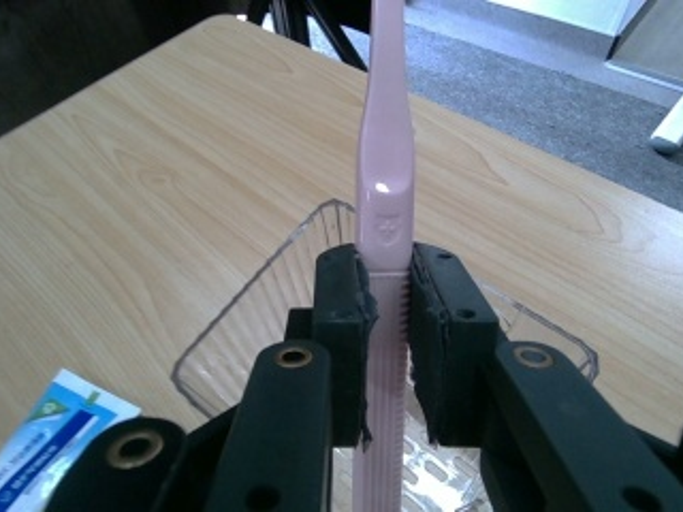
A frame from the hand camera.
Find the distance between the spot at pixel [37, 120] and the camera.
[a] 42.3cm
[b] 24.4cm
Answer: [a] 42.3cm
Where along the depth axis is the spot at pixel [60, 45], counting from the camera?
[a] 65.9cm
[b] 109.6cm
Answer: [b] 109.6cm
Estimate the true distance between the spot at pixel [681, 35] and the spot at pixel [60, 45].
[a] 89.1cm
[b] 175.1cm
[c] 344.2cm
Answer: [b] 175.1cm
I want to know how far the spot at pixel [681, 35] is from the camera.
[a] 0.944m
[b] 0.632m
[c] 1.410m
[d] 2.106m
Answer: [c] 1.410m
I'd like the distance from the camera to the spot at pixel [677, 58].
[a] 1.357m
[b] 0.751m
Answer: [a] 1.357m
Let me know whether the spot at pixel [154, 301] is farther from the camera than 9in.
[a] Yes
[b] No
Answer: [a] Yes
